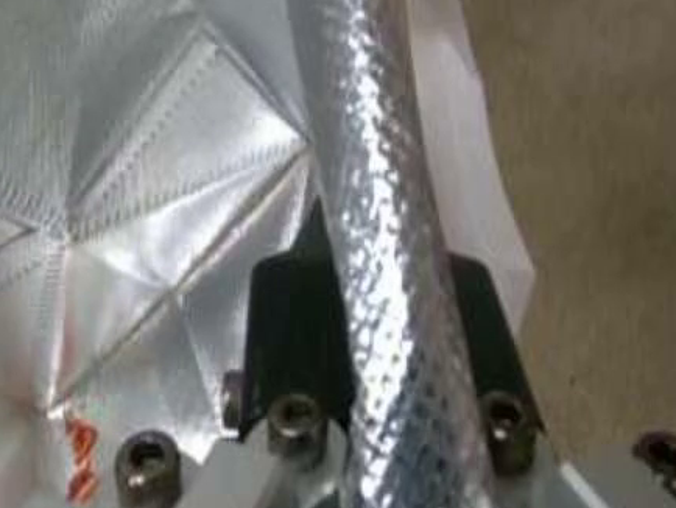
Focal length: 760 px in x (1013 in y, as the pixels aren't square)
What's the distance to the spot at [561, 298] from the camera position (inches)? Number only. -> 27.0
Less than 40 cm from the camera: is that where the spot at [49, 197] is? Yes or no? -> Yes.
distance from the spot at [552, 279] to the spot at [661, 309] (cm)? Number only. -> 9.3
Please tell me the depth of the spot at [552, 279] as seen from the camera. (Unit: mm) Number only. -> 701
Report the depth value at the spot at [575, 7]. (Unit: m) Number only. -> 0.898
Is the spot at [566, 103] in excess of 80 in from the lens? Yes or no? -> No.
